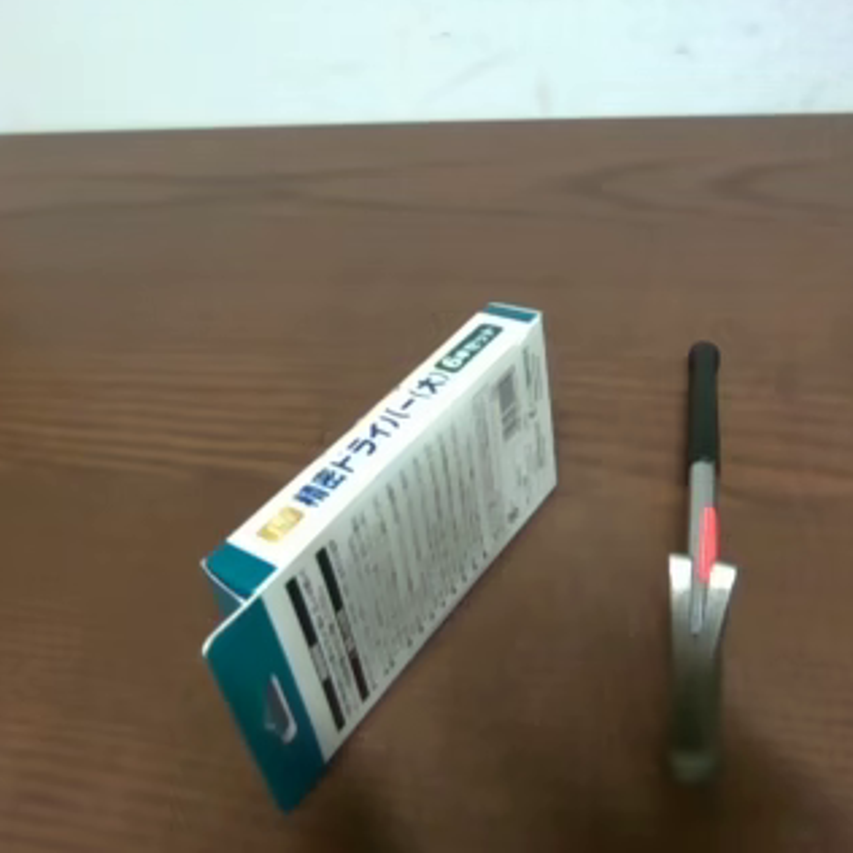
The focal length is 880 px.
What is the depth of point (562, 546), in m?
0.308
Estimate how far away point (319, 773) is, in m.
0.248
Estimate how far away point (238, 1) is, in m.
0.589
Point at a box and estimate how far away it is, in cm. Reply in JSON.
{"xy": [341, 573], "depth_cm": 23.0}
